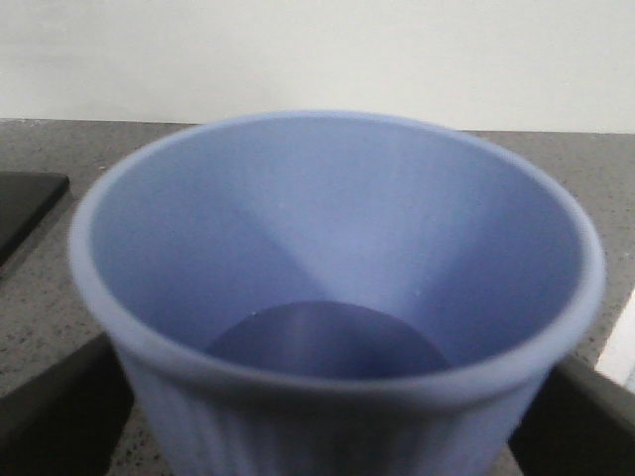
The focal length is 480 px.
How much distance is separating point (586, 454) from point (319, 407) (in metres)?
0.051

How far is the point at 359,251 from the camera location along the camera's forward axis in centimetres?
13.2

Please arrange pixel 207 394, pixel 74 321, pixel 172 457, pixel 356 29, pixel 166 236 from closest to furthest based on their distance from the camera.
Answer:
1. pixel 207 394
2. pixel 172 457
3. pixel 166 236
4. pixel 74 321
5. pixel 356 29

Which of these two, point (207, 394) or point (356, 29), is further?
point (356, 29)

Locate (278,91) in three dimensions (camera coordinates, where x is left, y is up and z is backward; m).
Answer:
(0.034, 0.106, -0.379)

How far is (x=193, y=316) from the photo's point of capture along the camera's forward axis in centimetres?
11.4

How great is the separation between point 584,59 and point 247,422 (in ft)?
1.333

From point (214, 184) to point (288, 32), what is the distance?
0.276 metres

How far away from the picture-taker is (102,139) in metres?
0.361

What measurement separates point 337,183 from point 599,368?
14.4 cm

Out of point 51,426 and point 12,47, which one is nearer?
point 51,426

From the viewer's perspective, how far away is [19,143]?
13.75 inches

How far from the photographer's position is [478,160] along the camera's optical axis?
107mm

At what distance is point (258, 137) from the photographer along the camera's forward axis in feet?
0.387

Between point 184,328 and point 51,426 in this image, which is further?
point 184,328

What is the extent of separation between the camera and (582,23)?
35.6cm

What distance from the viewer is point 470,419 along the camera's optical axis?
0.185 feet

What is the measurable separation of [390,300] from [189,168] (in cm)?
6.3

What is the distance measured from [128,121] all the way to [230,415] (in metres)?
0.380

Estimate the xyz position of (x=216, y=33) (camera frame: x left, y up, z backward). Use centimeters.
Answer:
(7.6, 14.1, -35.5)

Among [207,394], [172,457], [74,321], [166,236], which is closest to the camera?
[207,394]

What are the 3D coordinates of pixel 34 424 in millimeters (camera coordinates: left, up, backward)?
(41, -28, -69)

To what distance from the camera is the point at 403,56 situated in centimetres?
36.6
